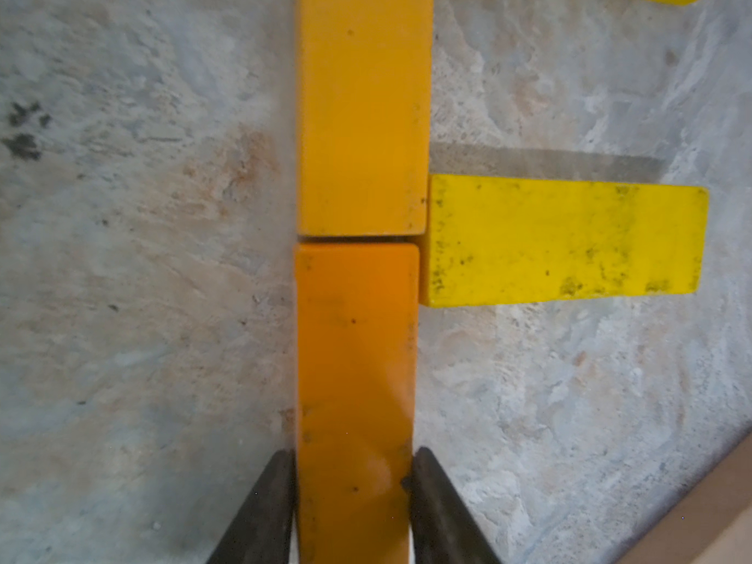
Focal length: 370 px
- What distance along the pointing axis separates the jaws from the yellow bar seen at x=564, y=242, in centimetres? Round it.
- 2 centimetres
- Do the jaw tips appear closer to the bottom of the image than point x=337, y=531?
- no
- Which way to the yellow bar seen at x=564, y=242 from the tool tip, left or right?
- right
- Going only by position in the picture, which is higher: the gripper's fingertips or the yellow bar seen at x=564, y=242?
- the yellow bar seen at x=564, y=242
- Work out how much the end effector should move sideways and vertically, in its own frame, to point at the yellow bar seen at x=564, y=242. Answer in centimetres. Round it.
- right 5 centimetres / up 5 centimetres
